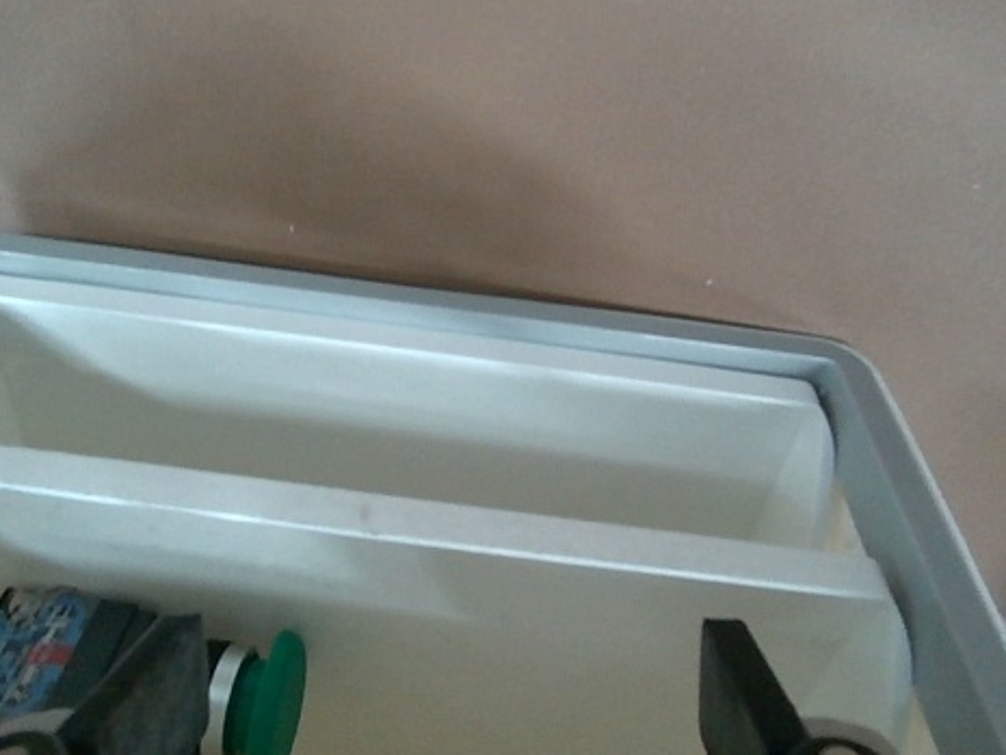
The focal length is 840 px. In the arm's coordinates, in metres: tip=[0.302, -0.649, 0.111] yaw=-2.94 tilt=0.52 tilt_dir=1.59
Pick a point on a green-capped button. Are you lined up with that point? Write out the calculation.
Green-capped button: at (254, 695)
Spot straight below the gripper: (453, 665)
Offset right in the image ~ -0.052 m
Offset up in the image ~ -0.035 m
Image right, in the arm's axes = (cos(yaw), sin(yaw)) = (cos(-2.94), sin(-2.94)) = (-0.980, -0.200)
Image up, in the arm's axes = (-sin(yaw), cos(yaw)) = (0.200, -0.980)
Move = offset right * image right + offset up * image up = -0.052 * (-0.980, -0.200) + (-0.035) * (0.200, -0.980) = (0.044, 0.045) m
Goal = tip + move = (0.302, -0.649) + (0.044, 0.045) = (0.346, -0.604) m
Distance to move = sqrt(0.044**2 + 0.045**2) = 0.063 m
Lined up (within 0.02 m)? 0.063 >= 0.02, so no
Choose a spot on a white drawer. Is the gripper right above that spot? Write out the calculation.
White drawer: at (349, 535)
Spot straight below the gripper: (453, 665)
Offset right in the image ~ -0.028 m
Offset up in the image ~ 0.005 m
Image right, in the arm's axes = (cos(yaw), sin(yaw)) = (cos(-2.94), sin(-2.94)) = (-0.980, -0.200)
Image up, in the arm's axes = (-sin(yaw), cos(yaw)) = (0.200, -0.980)
Move = offset right * image right + offset up * image up = -0.028 * (-0.980, -0.200) + 0.005 * (0.200, -0.980) = (0.028, 0.001) m
Goal = tip + move = (0.302, -0.649) + (0.028, 0.001) = (0.330, -0.648) m
Distance to move = sqrt(0.028**2 + 0.001**2) = 0.028 m
Lined up (within 0.02 m)? 0.028 >= 0.02, so no
